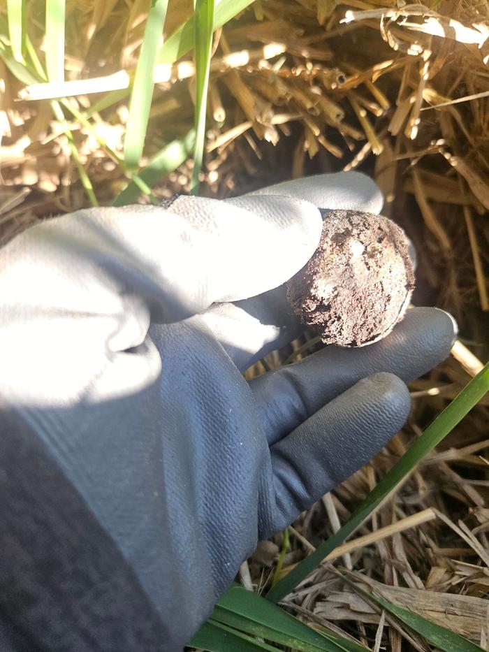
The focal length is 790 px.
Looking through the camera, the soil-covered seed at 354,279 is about 0.234m away.
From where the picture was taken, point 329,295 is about 0.234m away.
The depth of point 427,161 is 0.299m.
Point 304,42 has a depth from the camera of 0.269m.
